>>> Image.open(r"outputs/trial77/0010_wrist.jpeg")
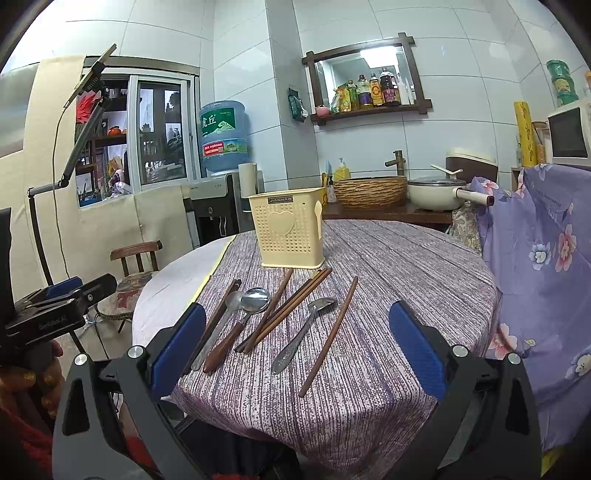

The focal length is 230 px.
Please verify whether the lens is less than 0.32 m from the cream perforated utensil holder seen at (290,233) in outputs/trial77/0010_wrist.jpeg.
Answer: no
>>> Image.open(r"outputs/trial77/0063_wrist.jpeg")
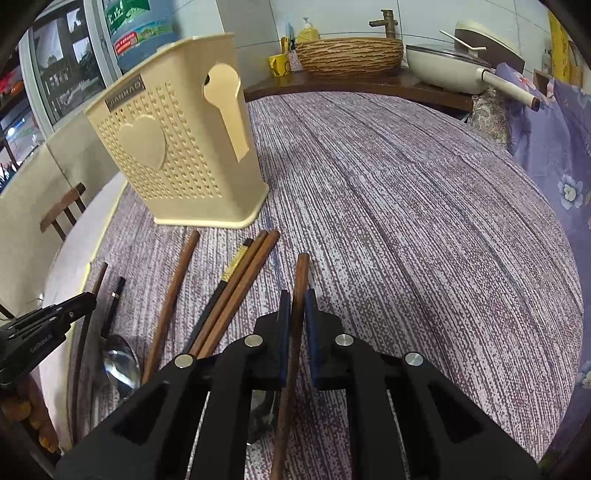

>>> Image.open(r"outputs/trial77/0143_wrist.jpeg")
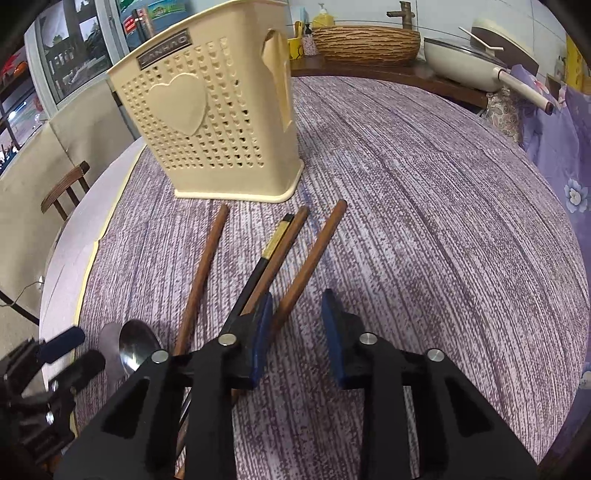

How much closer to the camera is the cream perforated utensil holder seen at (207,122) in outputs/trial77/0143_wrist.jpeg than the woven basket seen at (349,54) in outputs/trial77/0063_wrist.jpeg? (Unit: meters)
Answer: 0.344 m
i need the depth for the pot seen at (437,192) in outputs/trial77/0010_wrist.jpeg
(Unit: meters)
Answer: around 0.749 m
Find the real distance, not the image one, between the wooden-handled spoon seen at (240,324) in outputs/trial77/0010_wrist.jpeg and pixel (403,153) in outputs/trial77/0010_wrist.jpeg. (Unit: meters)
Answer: around 1.289 m
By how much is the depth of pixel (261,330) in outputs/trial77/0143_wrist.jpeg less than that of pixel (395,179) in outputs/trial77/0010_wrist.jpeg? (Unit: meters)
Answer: 0.832 m
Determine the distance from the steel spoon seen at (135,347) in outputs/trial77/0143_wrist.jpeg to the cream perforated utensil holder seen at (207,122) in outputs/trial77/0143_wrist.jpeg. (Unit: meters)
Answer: around 0.153 m
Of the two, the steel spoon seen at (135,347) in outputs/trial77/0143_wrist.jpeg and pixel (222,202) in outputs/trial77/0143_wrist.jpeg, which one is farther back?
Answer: pixel (222,202) in outputs/trial77/0143_wrist.jpeg
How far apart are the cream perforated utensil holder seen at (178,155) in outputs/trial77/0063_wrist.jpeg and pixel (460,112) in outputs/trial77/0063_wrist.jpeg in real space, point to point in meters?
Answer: around 0.692 m
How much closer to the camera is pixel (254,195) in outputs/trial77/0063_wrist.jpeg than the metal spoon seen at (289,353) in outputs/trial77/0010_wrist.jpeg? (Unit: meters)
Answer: 0.031 m
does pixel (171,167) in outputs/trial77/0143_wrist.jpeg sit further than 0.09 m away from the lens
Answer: yes
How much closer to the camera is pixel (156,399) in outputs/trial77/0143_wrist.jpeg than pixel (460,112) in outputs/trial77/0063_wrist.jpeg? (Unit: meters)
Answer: 0.395 m
